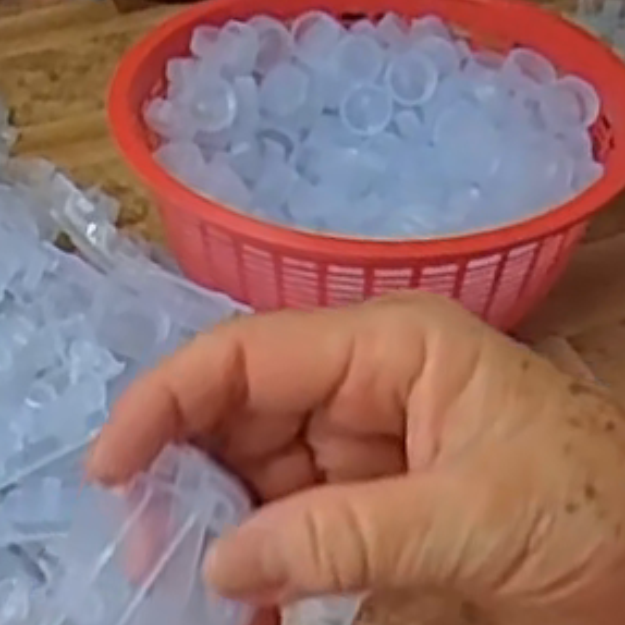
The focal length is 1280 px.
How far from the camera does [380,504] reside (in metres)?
0.262

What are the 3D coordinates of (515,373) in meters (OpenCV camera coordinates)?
(0.043, 0.013, 0.280)

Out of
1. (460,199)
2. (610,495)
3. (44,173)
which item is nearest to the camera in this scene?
(610,495)

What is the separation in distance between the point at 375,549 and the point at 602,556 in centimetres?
4.6

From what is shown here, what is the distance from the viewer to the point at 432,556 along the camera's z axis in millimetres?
257

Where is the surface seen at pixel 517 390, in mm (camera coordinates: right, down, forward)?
(43, 16, 278)

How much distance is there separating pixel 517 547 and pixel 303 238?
0.525 feet

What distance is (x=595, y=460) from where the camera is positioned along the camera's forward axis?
272 mm

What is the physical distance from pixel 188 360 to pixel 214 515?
3.4cm

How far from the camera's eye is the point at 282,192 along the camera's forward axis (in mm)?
480

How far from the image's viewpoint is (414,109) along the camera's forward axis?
0.515m

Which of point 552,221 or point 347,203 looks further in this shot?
point 347,203

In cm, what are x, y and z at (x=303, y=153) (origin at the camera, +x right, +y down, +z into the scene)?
(-0.4, -6.3, 50.7)

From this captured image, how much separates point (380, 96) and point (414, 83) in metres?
0.015

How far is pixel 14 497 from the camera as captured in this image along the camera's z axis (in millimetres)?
363

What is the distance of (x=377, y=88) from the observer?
519 mm

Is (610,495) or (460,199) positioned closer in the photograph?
(610,495)

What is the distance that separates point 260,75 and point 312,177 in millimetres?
59

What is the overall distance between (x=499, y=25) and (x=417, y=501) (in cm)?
32.5

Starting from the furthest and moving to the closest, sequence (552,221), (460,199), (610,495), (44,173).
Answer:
(44,173), (460,199), (552,221), (610,495)

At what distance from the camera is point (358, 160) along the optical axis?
0.489 meters

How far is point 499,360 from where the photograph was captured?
0.920ft
